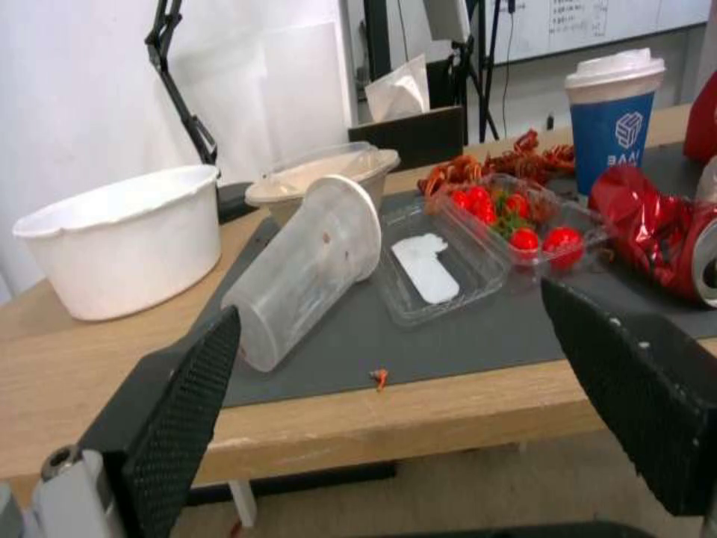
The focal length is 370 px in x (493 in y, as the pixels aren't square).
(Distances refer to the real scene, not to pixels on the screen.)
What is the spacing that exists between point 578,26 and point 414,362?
280.4 centimetres

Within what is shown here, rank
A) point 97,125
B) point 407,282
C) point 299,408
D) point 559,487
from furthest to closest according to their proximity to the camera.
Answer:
1. point 559,487
2. point 97,125
3. point 407,282
4. point 299,408

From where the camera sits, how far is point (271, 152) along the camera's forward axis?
32.49 inches

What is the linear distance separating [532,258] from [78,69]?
0.933 m

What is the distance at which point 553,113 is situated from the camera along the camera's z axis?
2.727 m

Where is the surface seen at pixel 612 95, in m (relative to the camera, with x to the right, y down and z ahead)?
(0.259, -0.135, 0.366)

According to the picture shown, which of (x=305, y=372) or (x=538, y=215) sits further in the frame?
(x=538, y=215)

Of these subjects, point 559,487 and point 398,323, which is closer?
point 398,323

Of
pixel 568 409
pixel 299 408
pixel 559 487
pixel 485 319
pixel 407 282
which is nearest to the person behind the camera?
pixel 568 409

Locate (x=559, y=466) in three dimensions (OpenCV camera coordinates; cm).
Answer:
(61.7, 44.7, 110.7)

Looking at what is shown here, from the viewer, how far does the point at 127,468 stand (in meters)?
0.067

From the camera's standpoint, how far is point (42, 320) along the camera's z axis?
1.463 ft

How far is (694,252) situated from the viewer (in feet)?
0.828

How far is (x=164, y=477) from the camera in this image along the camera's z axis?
0.077 meters

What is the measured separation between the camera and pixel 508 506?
3.400ft

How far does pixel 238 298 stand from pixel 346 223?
0.108m

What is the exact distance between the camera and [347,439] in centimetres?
22.7

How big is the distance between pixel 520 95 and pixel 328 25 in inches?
95.06

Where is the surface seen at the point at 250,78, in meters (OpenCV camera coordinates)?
(-0.231, -0.313, 0.781)

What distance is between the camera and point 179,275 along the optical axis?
43.2 centimetres

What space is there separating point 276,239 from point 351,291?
0.301ft

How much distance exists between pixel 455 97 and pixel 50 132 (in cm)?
170.3

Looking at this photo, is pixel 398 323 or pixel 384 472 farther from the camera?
pixel 384 472
